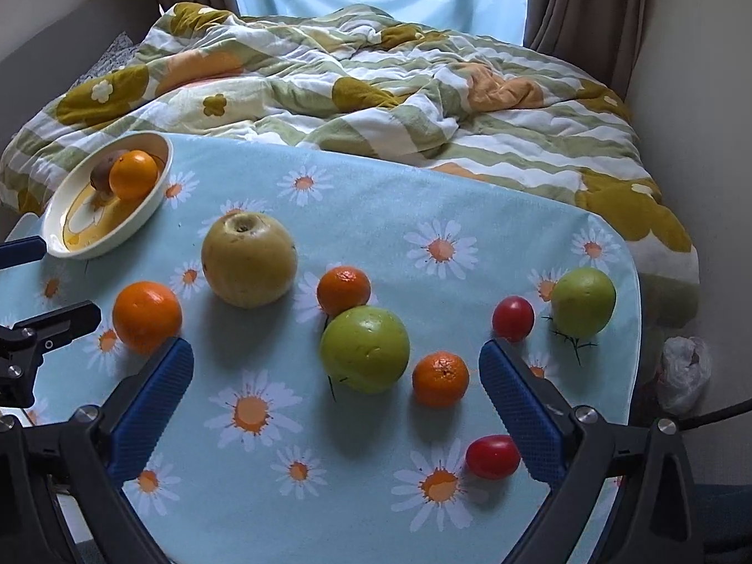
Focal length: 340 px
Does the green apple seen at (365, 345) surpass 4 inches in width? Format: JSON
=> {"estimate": false}
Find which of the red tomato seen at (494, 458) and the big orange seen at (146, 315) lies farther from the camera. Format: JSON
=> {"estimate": "big orange"}
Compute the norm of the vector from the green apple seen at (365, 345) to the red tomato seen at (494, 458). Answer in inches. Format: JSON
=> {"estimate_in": 4.2}
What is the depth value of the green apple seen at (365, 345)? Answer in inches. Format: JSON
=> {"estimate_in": 7.2}
